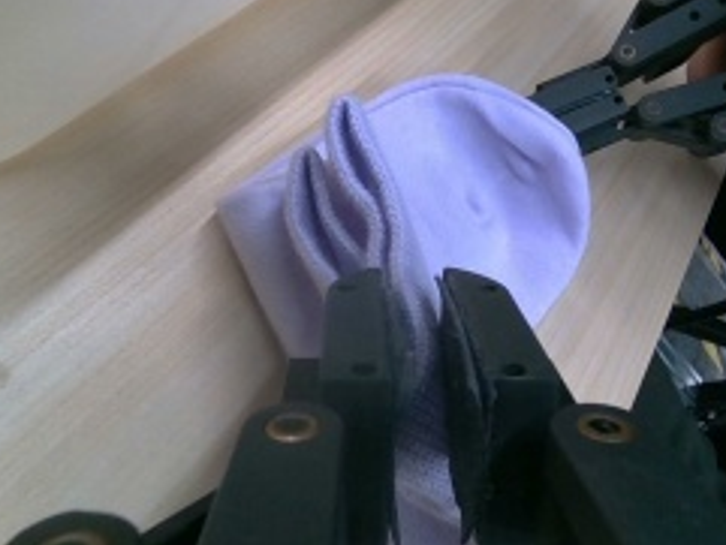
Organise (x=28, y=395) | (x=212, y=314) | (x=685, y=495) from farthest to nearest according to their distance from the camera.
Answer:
(x=212, y=314)
(x=28, y=395)
(x=685, y=495)

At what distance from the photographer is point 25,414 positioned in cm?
12.9

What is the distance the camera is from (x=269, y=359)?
16.3 centimetres

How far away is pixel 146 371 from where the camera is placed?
0.14 m

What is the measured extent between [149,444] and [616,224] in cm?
20.3

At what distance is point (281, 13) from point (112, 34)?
9.3cm

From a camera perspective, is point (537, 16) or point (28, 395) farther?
point (537, 16)

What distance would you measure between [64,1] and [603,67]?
0.575ft

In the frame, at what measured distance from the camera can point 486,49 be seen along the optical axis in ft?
0.82

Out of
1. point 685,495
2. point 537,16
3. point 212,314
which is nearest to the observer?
point 685,495

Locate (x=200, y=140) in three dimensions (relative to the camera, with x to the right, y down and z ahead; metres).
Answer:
(-0.042, -0.034, 0.168)

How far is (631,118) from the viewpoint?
211 millimetres

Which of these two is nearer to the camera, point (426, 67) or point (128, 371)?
point (128, 371)

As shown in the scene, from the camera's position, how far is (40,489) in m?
0.13

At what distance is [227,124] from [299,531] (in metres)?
0.14

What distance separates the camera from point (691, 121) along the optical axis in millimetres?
209

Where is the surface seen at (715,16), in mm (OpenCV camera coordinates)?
(111, -81, 208)

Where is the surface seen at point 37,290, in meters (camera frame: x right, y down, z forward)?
(-0.069, 0.004, 0.136)

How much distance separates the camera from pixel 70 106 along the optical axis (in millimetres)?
132

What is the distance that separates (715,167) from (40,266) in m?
0.32

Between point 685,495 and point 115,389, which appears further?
point 115,389

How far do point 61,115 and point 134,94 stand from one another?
3.0cm

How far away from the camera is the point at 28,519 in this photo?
124mm
